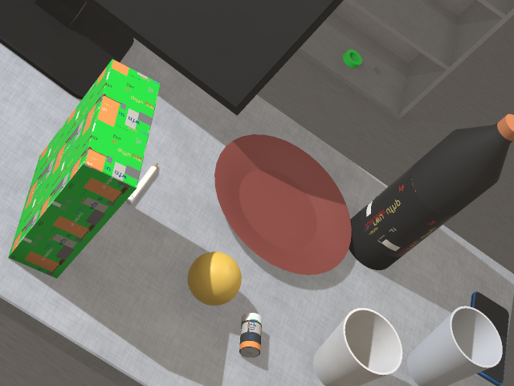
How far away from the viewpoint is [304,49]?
323.3cm

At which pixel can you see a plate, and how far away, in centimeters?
(283, 204), 162.3 centimeters

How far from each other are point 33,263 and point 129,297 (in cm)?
12.9

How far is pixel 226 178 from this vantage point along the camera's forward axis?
1.58 metres

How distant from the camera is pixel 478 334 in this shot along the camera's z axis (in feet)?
5.18

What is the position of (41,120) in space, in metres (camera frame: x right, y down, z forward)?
(-0.272, -0.092, 1.471)

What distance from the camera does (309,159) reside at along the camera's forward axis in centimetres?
168.2

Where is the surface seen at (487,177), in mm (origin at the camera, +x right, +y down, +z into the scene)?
(296, -20, 1500)

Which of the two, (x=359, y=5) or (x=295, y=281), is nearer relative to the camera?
(x=295, y=281)

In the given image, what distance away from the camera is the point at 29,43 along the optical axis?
1.51m

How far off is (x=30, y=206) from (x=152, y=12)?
31.4cm

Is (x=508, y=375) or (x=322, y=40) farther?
(x=322, y=40)

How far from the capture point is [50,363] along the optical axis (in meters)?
2.28

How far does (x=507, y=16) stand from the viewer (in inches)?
118.17

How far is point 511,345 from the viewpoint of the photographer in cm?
306.4

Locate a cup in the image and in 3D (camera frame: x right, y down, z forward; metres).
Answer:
(366, 346), at (0.143, 0.200, 1.516)

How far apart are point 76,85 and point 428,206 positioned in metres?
0.49

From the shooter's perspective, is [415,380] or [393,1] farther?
[393,1]

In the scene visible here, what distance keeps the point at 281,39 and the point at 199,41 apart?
11.3cm
